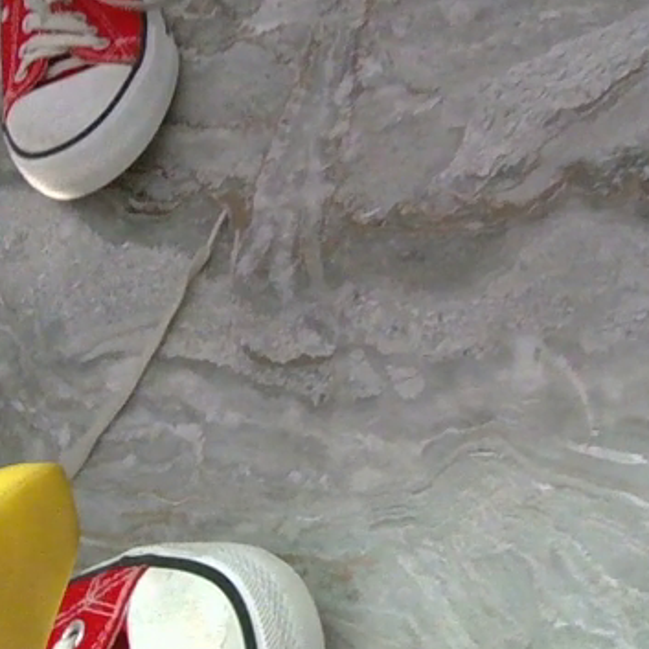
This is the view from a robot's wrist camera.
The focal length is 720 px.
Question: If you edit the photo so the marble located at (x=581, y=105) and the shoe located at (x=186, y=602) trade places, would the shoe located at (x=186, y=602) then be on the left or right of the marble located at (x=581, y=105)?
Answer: Right

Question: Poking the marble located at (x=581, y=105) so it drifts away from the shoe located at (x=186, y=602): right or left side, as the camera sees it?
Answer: Left

